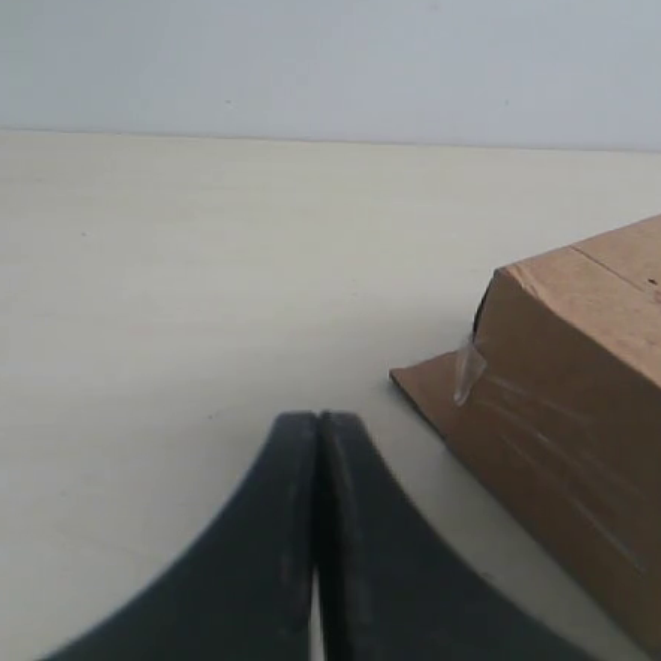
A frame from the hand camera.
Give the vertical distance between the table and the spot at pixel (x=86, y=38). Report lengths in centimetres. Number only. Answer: 8.4
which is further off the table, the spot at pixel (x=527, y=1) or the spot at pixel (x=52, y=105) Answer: spot at pixel (x=527, y=1)
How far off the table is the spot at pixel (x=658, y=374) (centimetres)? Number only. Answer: 10.6
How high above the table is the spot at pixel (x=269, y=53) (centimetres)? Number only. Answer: 7.9
